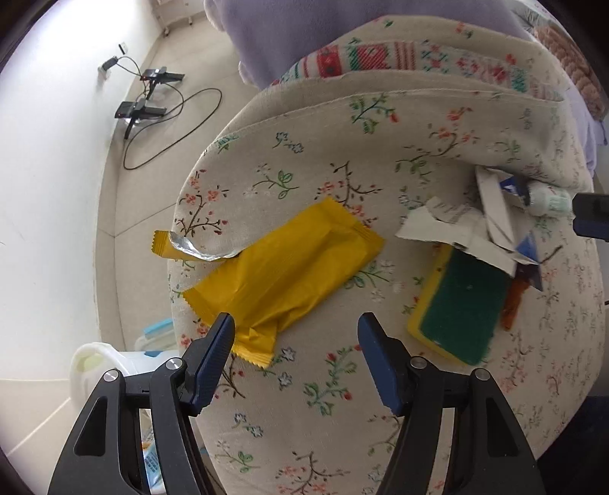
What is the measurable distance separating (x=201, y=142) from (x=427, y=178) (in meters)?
0.683

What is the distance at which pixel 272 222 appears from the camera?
0.555 feet

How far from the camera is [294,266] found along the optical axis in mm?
144

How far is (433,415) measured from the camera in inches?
1.86

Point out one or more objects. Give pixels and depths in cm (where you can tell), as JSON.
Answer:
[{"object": "white bin", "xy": [95, 362]}, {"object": "orange scrap", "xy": [512, 305]}, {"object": "flower-printed cover", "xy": [342, 412], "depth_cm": 13.1}, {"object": "yellow snack wrapper", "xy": [286, 274], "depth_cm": 14.3}]

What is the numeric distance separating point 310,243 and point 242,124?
96 mm

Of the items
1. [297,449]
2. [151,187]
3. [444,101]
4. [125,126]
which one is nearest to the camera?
[444,101]

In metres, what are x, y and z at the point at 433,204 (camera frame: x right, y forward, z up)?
(0.111, 0.165, 0.043)

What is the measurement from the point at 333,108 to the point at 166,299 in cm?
54.4

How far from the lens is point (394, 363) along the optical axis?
7.4 centimetres

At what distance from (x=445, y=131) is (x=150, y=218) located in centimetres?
68.5

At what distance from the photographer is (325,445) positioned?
0.125m

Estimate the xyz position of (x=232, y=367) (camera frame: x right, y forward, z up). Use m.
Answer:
(-0.045, 0.143, -0.075)

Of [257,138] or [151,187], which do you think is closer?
[257,138]

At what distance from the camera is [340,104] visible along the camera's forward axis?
0.397ft

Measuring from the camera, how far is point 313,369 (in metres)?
0.141

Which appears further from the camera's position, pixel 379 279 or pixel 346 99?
pixel 379 279

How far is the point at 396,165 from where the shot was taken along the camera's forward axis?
0.165 meters
